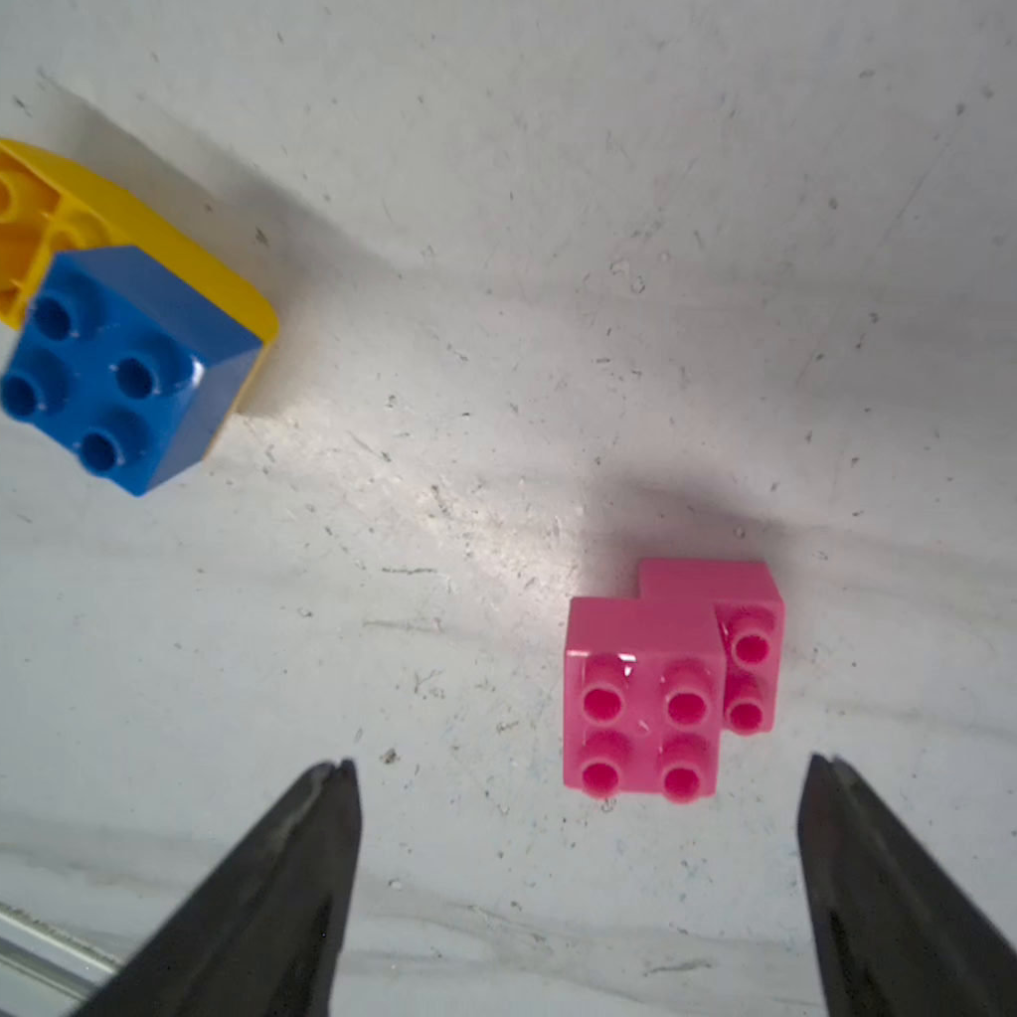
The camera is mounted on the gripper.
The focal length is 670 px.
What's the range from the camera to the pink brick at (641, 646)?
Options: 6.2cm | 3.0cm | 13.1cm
13.1cm
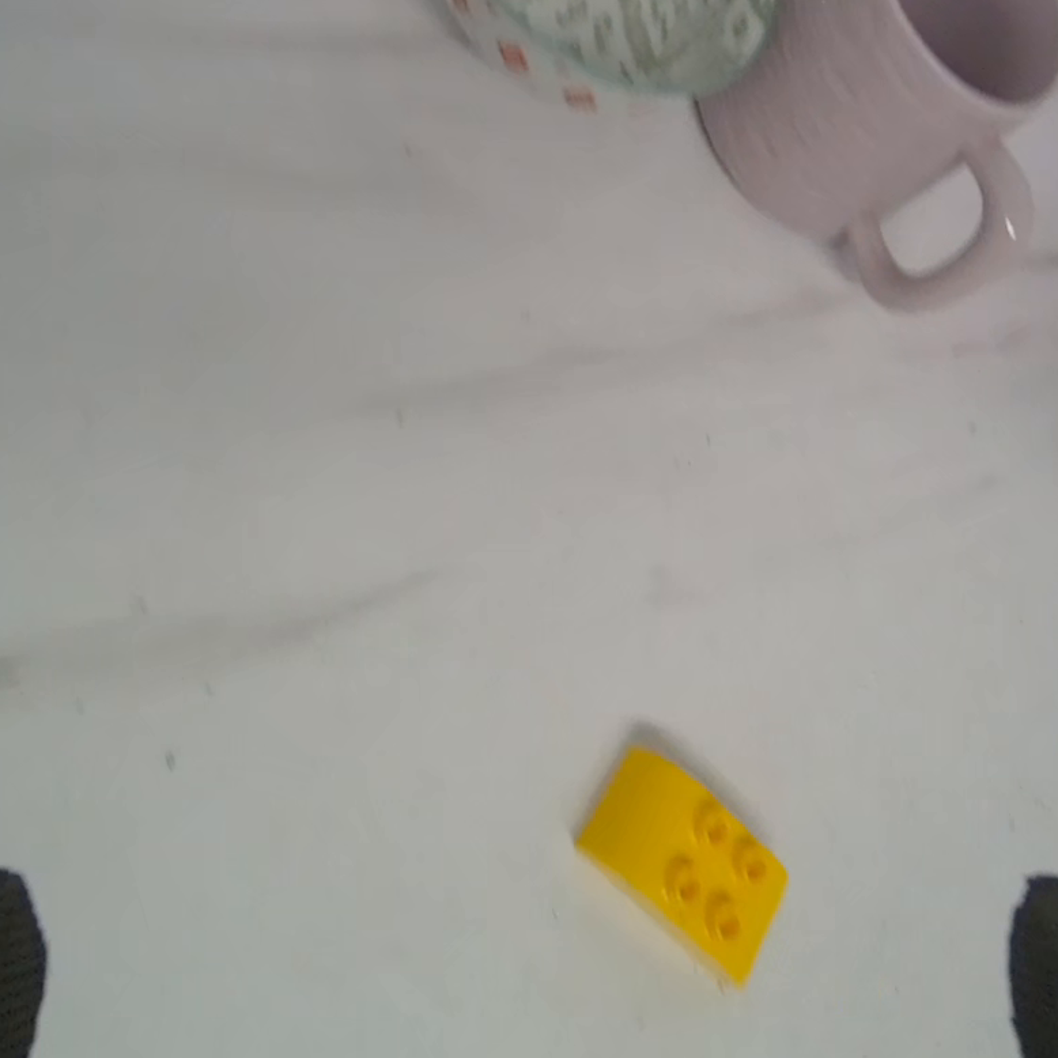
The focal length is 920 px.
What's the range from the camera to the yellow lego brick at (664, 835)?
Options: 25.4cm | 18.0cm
25.4cm
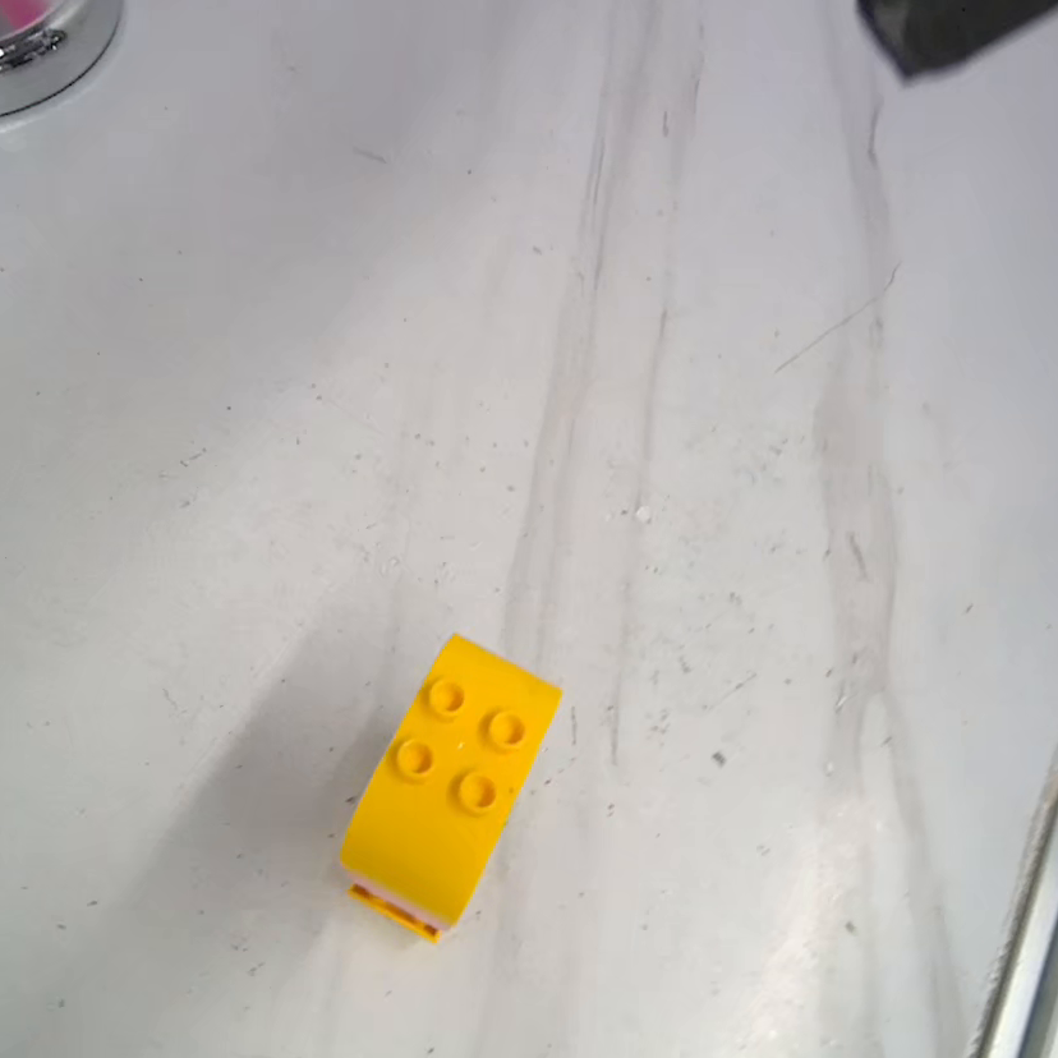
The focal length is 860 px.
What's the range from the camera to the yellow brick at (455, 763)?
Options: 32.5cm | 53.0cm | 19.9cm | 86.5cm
19.9cm
